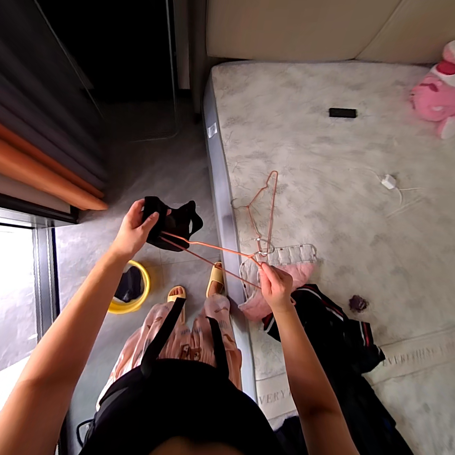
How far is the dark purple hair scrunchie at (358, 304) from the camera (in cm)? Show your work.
Edges: (348, 304), (368, 304)
Real size ≈ 9.0 cm
Size in pixels = 368 - 348 = 20 px
Focal length ≈ 210 px
Distance from the camera = focal length * real size / size in pixels = 210 * 9.0 / 20 = 94.5 cm
